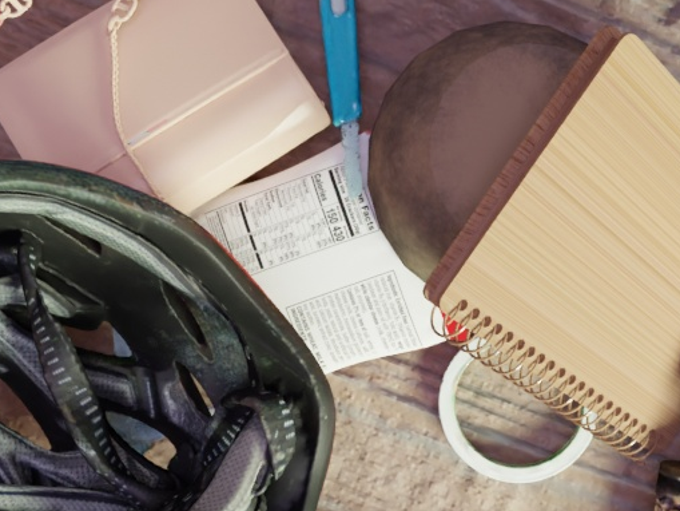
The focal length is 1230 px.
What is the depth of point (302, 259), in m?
0.686
